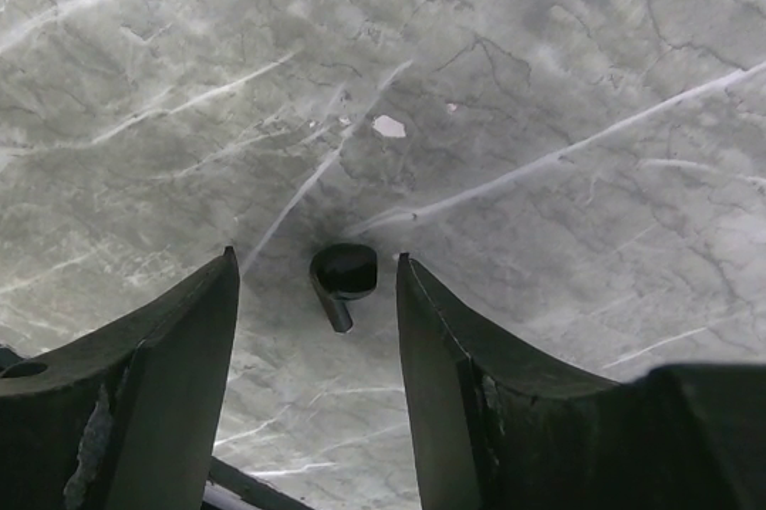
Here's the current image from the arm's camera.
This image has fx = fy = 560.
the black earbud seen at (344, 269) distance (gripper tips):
0.8 cm
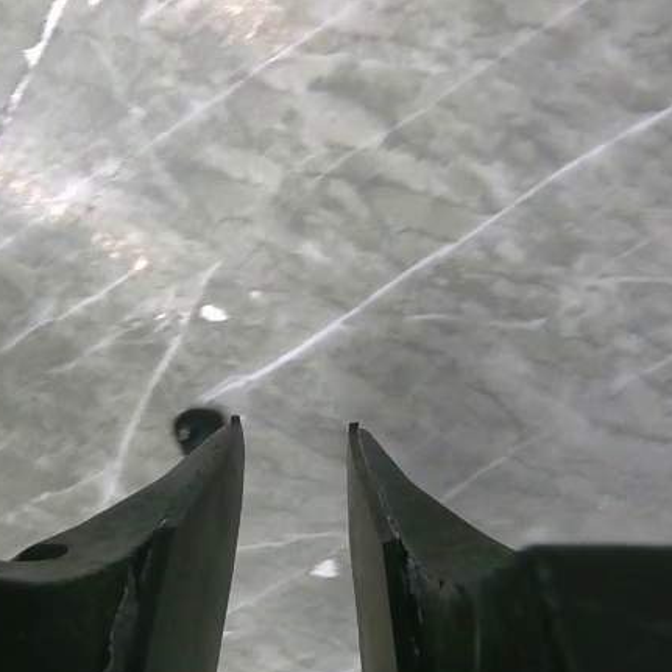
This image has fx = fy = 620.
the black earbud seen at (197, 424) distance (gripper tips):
7.4 cm
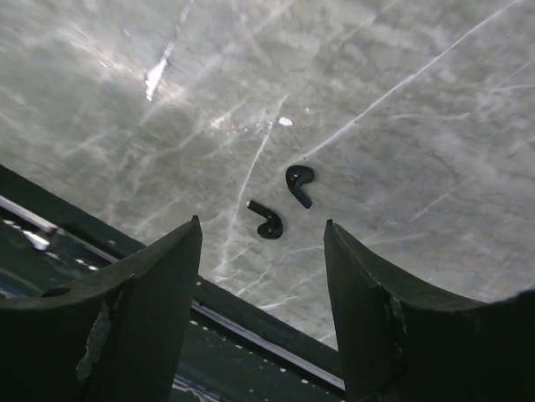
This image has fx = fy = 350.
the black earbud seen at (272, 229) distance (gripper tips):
8.7 cm
